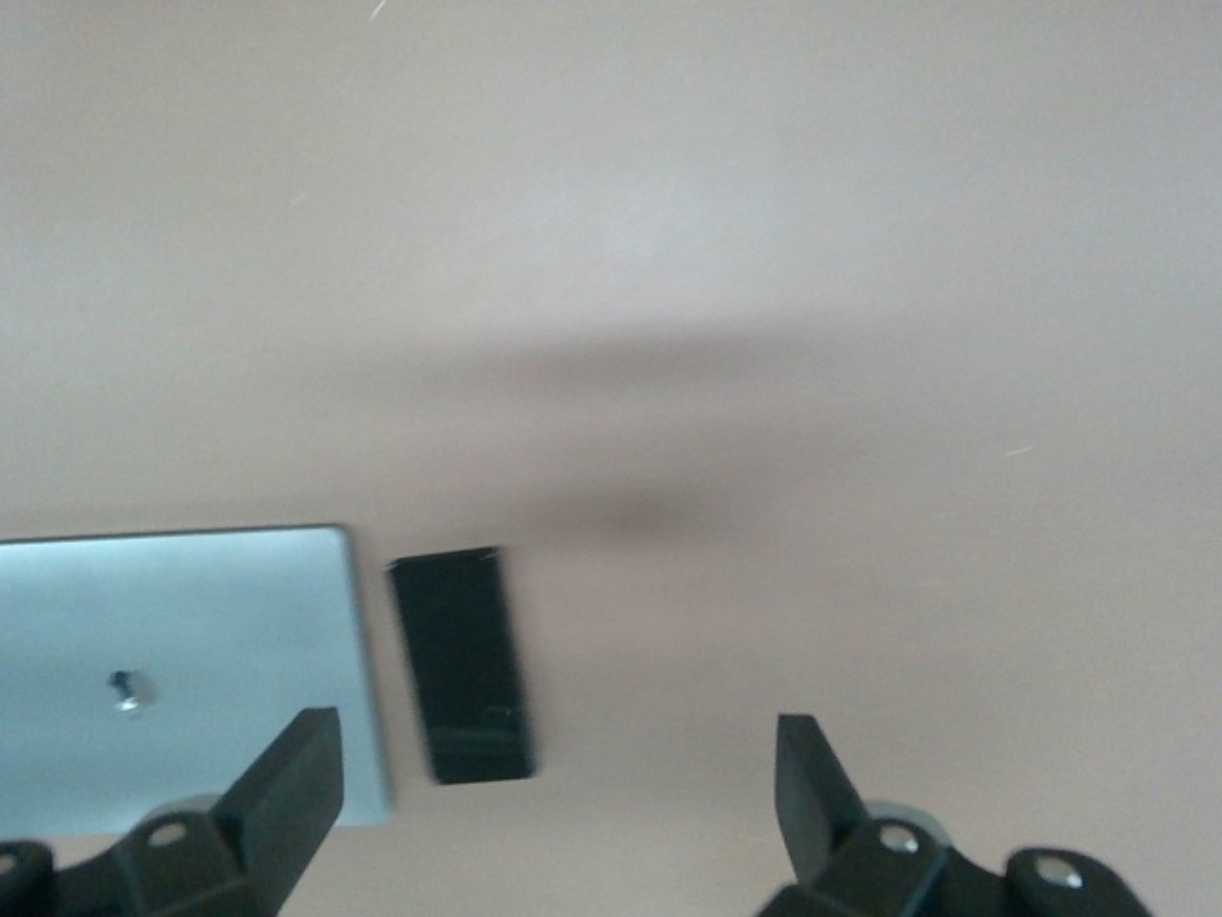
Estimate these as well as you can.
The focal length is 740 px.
Measure the width of the phone from the image. Measure in inches. Number only.
2.7

